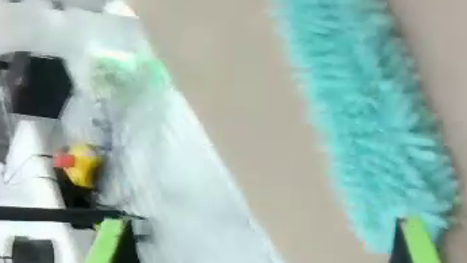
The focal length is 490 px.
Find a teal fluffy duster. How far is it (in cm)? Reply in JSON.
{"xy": [392, 169], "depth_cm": 40.4}
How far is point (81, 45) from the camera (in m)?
0.971
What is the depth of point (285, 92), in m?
0.542
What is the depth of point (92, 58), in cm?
99.3
